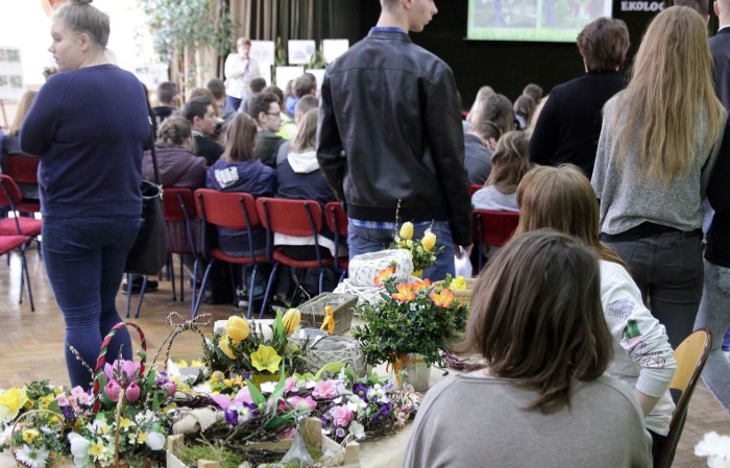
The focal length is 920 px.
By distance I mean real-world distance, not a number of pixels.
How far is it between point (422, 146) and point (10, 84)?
599 cm

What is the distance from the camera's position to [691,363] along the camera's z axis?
7.17ft

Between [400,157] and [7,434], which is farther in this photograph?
[400,157]

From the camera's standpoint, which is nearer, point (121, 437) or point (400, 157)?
point (121, 437)

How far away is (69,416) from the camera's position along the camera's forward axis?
173cm

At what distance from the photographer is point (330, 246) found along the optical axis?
486 centimetres

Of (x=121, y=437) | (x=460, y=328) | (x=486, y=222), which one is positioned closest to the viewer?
(x=121, y=437)

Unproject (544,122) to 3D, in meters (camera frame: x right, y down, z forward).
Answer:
(0.70, -0.43, 3.54)

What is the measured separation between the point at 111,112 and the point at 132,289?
3158mm

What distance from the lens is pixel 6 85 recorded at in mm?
8156

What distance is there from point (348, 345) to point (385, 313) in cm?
11

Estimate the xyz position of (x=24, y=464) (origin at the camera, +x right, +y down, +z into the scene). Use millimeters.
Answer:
(-604, 409, 1649)

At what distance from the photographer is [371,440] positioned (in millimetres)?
1841

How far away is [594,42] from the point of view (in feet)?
11.3

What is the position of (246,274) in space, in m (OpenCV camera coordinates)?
(-0.70, 0.24, 5.50)

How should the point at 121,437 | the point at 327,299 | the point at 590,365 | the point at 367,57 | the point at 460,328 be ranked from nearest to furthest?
the point at 590,365
the point at 121,437
the point at 460,328
the point at 327,299
the point at 367,57

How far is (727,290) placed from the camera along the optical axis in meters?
2.78

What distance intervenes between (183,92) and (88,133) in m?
8.98

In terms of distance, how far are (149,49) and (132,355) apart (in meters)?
7.87

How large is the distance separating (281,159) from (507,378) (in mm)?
4027

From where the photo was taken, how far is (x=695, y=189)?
9.00 ft

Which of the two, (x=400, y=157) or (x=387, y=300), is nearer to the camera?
(x=387, y=300)

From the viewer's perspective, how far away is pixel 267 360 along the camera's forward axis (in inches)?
76.4
